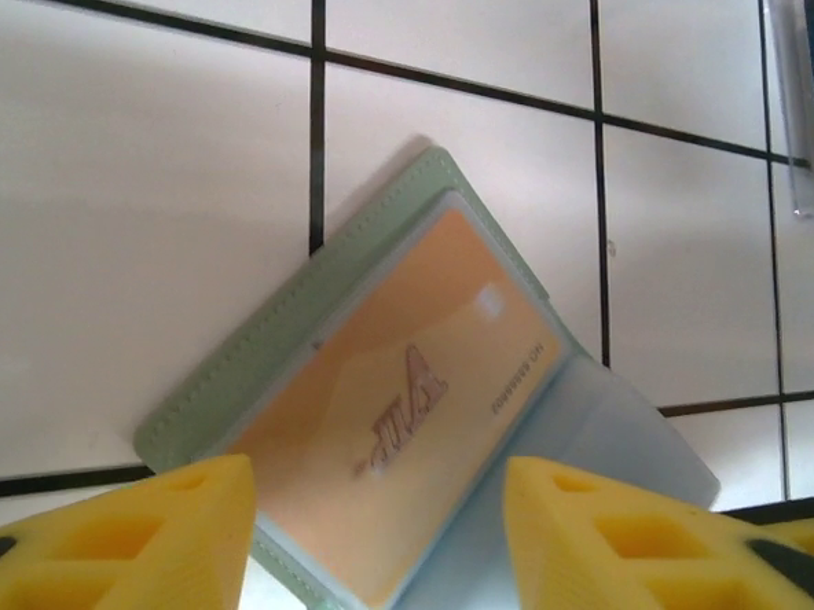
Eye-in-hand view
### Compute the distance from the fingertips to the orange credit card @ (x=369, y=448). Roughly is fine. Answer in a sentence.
The separation between the fingertips and the orange credit card @ (x=369, y=448) measures 4 cm.

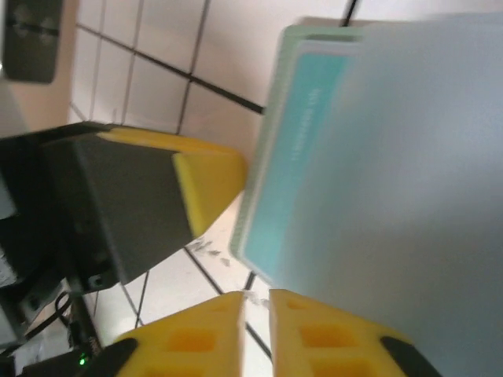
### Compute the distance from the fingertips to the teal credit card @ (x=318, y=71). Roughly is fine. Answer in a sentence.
The separation between the fingertips and the teal credit card @ (x=318, y=71) measures 9 cm.

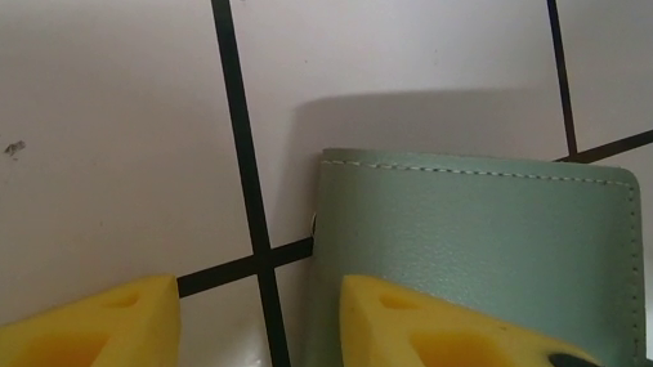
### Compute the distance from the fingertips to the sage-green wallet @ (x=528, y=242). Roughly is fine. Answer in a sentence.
The separation between the fingertips and the sage-green wallet @ (x=528, y=242) measures 5 cm.

